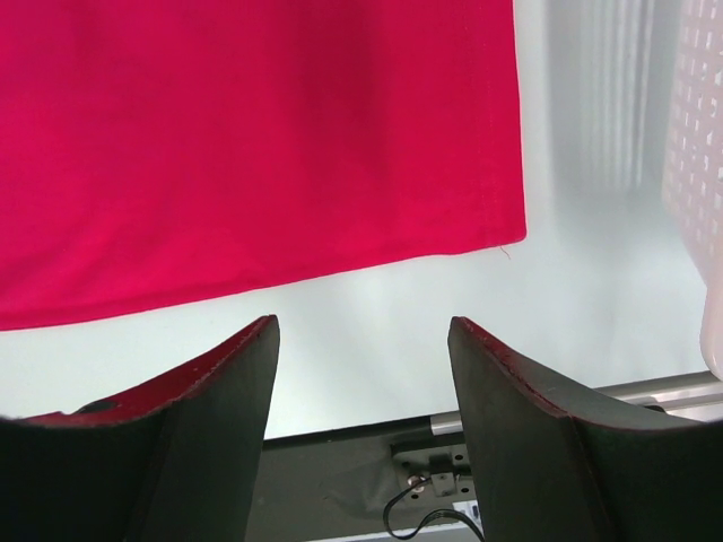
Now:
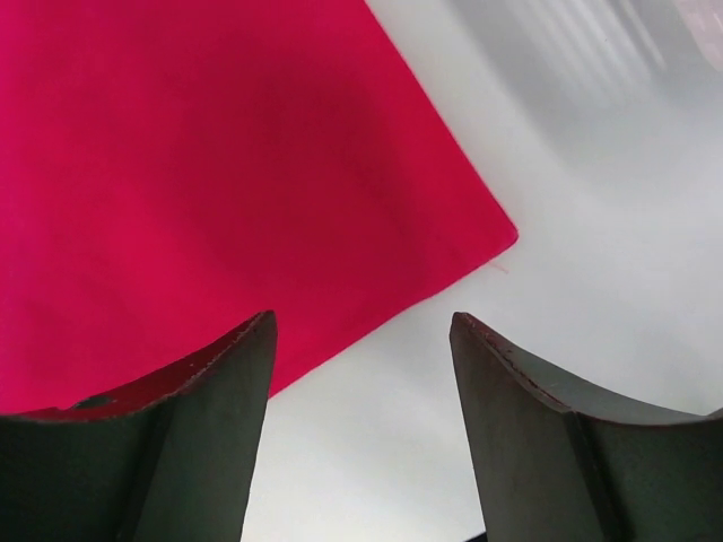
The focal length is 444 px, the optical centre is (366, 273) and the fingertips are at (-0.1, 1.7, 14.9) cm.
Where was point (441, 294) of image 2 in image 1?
[458, 255]
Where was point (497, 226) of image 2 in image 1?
[517, 223]
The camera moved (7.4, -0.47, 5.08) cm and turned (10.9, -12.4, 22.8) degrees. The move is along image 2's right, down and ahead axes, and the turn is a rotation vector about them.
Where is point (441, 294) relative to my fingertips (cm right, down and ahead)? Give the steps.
In image 1: (458, 255)
Lens distortion: small
Without the rotation = (458, 255) rotated by (-10.9, 12.4, -22.8) degrees = (564, 283)
Disparity in x = 564 - 441 = 123 px
Pixels from centre = 564 - 366 = 198 px
Depth = (focal length × move right - pixels from centre × move ahead) / disparity = (444 × 7.4 - 198 × 5.08) / 123 = (3285.6 - 1005.84) / 123 = 2279.76 / 123 = 18.5 cm
Right of the camera = (x - centre x) × depth / focal length = (441 - 366) × 18.5 / 444 = 3.1 cm
Down from the camera = (y - centre y) × depth / focal length = (294 - 273) × 18.5 / 444 = 0.9 cm
Offset = (right, down, depth) - fingertips = (3.1, 0.9, 18.5) - (-0.1, 1.7, 14.9) = (3.2, -0.8, 3.6) cm
Would closing now pinch that exact spot? no
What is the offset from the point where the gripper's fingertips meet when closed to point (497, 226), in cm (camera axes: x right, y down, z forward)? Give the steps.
In image 1: (517, 223)
Lens distortion: small
Without the rotation = (517, 223) rotated by (-10.9, 12.4, -22.8) degrees = (610, 226)
Disparity in x = 610 - 497 = 113 px
Pixels from centre = 610 - 366 = 244 px
Depth = (focal length × move right - pixels from centre × move ahead) / disparity = (444 × 7.4 - 244 × 5.08) / 113 = (3285.6 - 1239.52) / 113 = 2046.08 / 113 = 18.1 cm
Right of the camera = (x - centre x) × depth / focal length = (497 - 366) × 18.1 / 444 = 5.3 cm
Down from the camera = (y - centre y) × depth / focal length = (226 - 273) × 18.1 / 444 = -1.9 cm
Offset = (right, down, depth) - fingertips = (5.3, -1.9, 18.1) - (-0.1, 1.7, 14.9) = (5.4, -3.6, 3.2) cm
Would closing now pinch that exact spot? no
